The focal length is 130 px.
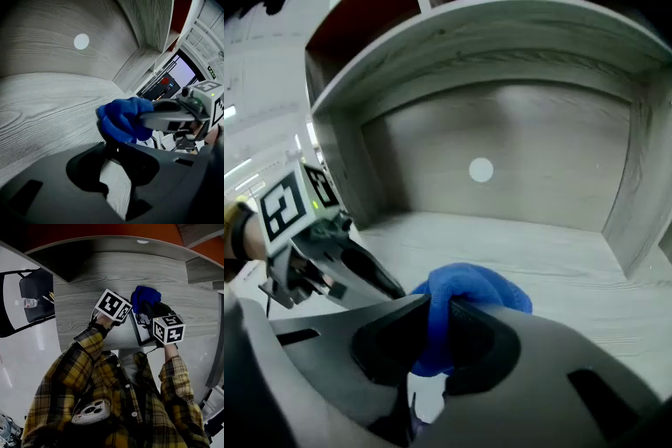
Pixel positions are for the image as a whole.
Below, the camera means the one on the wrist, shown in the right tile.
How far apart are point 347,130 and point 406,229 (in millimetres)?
315

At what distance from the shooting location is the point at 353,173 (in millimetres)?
294

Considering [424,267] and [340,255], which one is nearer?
[340,255]

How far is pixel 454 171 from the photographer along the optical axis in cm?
28.2

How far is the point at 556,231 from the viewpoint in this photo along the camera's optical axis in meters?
0.237

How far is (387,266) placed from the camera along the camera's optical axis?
216mm

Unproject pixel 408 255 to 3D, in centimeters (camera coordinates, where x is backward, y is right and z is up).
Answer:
(-23.4, -7.4, -6.0)

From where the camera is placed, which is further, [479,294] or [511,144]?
[511,144]

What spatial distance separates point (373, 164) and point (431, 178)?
201 millimetres

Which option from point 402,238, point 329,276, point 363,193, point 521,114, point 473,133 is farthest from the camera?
point 363,193

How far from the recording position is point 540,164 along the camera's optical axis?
0.208 metres

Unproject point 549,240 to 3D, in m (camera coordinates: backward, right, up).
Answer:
(-0.220, 0.196, -0.030)

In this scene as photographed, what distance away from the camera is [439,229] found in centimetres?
29.3

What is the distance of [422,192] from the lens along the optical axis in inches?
13.54

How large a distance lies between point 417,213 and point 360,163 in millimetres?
224

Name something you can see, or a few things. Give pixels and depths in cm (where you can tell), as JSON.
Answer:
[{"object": "bunched blue cloth", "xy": [471, 284], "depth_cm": 9.7}, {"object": "small white round disc", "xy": [481, 171], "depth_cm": 26.0}, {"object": "grey wood-grain niche", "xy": [650, 176]}]

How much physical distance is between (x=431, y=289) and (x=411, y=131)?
0.315m

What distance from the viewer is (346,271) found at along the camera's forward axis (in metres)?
0.102
